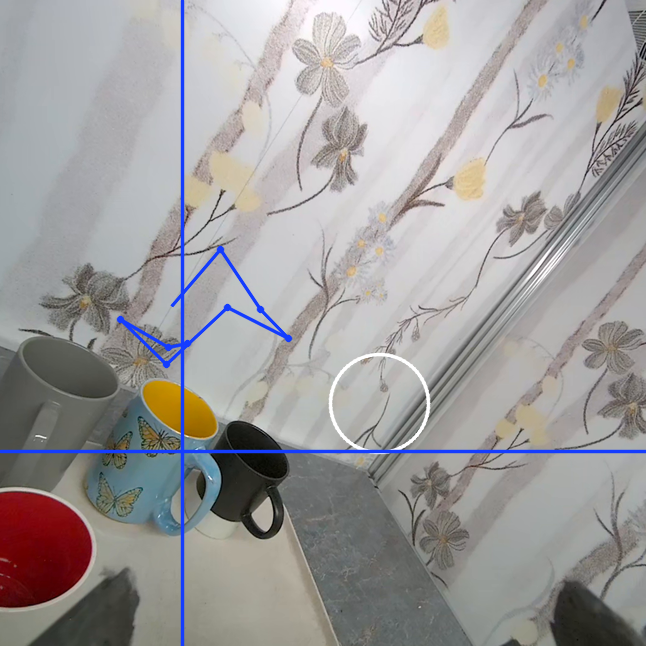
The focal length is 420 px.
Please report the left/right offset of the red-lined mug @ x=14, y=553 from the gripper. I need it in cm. Approximately 22.3 cm to the left.
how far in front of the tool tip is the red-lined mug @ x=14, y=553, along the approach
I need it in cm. 14.2 cm or so.
